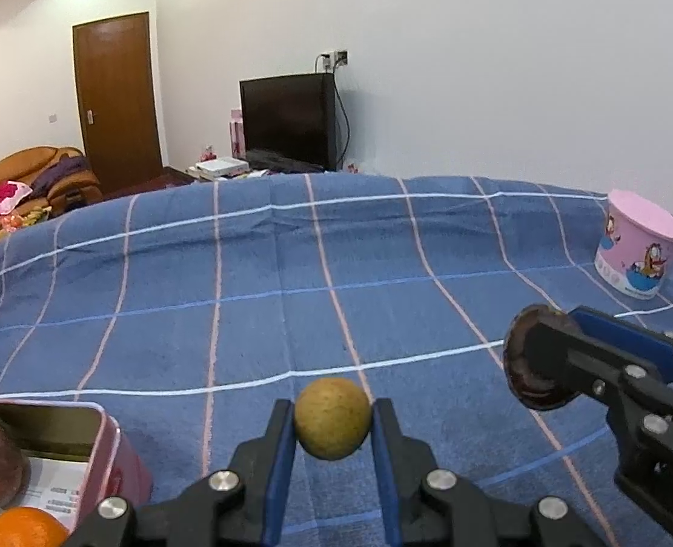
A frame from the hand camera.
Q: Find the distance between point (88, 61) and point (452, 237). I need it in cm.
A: About 428.5 cm.
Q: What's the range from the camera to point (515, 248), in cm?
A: About 34.3 cm.
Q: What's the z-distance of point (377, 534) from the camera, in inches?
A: About 4.9 in.
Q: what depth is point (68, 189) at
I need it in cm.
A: About 238.8 cm.
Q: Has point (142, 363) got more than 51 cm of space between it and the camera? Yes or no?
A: No.
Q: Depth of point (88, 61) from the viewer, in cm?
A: About 277.3 cm.
